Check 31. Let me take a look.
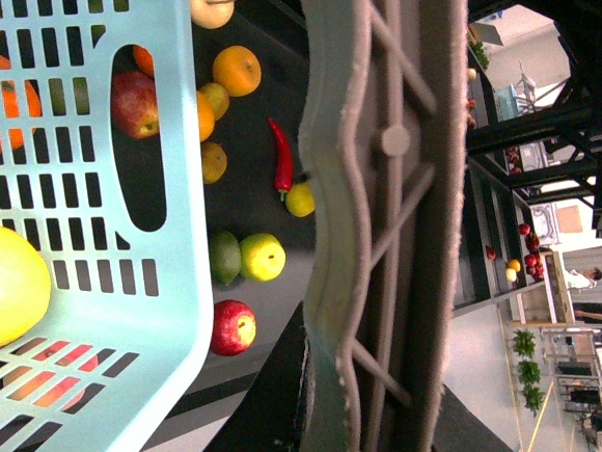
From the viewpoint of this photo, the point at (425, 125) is 2.6 inches away.
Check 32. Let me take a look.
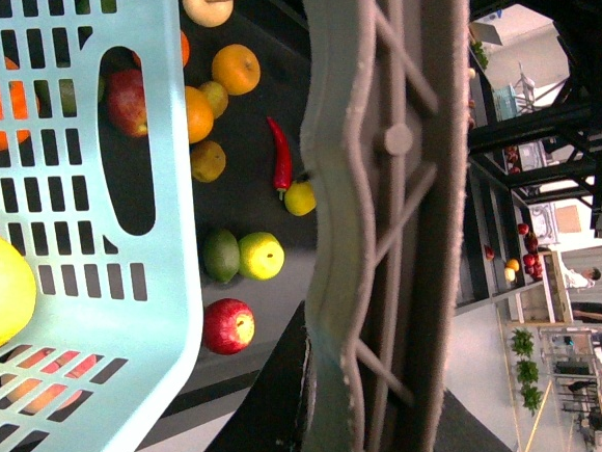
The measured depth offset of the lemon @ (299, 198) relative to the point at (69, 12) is 21.6 inches.
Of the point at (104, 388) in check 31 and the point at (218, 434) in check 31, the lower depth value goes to the point at (218, 434) in check 31.
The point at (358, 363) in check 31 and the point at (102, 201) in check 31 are 9.2 inches apart.
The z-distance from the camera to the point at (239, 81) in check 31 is 26.6 inches.
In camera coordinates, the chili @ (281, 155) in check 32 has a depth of 31.0 inches.
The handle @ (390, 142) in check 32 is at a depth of 2.5 inches.
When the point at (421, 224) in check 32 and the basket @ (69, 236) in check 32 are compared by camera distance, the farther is the basket @ (69, 236) in check 32.
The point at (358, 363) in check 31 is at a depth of 2.6 inches.
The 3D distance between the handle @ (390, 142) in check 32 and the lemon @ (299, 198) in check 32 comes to 27.4 inches.
